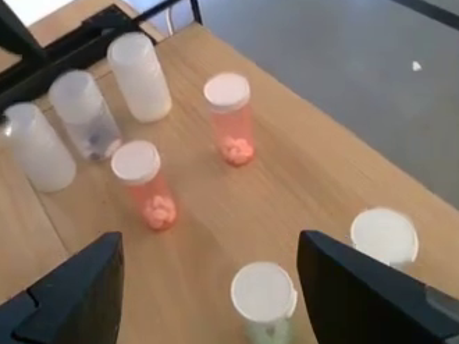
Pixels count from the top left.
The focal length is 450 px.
> I need the distance between the fingertips and the white cap at <384, 234>. Answer in millimetres. A rough figure will do. Just the number.
110
> Figure out whether the pink vial at <134, 159> lies left or right of the hand.
left
> Along the tool's pointing axis, how far past the tip is the pink vial at <134, 159>, in millimetres? A rough figure will do. Just the number.
137
